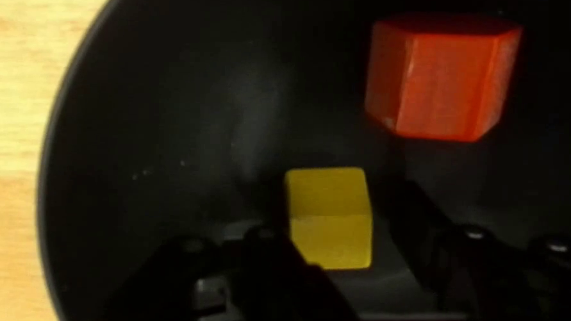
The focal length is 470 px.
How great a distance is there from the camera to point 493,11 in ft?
0.444

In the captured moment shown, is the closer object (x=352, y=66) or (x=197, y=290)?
(x=197, y=290)

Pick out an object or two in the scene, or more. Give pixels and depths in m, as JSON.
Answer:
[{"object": "yellow cube", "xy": [329, 218], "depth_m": 0.140}, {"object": "red block", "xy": [444, 83], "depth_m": 0.123}]

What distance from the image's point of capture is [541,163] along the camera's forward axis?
0.514 feet

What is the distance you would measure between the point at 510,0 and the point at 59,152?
0.121 metres

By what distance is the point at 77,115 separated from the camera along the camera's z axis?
3.99 inches

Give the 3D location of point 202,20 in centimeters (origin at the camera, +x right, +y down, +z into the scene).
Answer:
(-2.1, -3.6, 12.0)

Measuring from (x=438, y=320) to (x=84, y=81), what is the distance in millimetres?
89

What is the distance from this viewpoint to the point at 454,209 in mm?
173

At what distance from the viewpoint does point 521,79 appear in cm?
14.7

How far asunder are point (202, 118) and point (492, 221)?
0.353 feet

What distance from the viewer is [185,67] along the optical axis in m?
0.130

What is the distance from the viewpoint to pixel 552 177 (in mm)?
155

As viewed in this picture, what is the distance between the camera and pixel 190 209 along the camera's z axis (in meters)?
0.157

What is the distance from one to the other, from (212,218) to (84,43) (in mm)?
85

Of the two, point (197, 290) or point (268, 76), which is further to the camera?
point (268, 76)

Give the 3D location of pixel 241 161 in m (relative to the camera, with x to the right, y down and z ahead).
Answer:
(-0.016, 0.000, 0.165)

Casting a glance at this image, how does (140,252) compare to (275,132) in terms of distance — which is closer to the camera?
(140,252)
